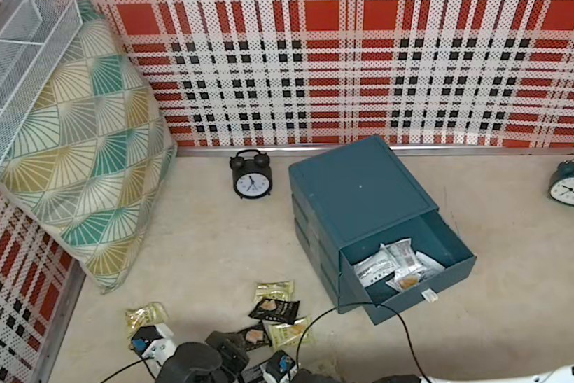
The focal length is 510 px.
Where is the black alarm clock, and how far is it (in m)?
(253, 176), 1.111 m
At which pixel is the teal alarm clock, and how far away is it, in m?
(572, 183), 1.093 m
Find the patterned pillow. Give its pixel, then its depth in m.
(89, 172), 0.873 m
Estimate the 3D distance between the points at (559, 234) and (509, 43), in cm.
41.5
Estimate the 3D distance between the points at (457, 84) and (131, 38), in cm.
70.8
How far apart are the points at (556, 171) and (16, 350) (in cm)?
111.7
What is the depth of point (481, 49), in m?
1.088
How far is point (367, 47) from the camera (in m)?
1.087
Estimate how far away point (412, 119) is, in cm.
125.9
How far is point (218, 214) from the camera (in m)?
1.126
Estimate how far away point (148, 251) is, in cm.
105.7
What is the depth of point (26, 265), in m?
0.941
